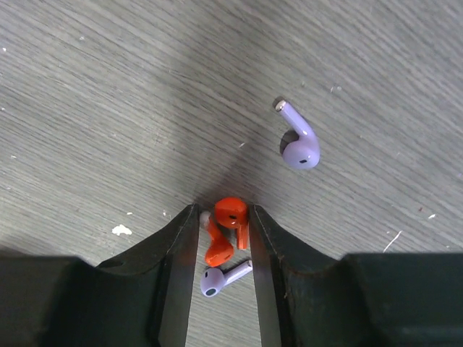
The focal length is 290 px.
* **the orange-red earbud at pixel (230,209) depth (from camera):** 0.143 m
* **the orange-red earbud at pixel (230,209) sideways correction:** right: 0.004 m
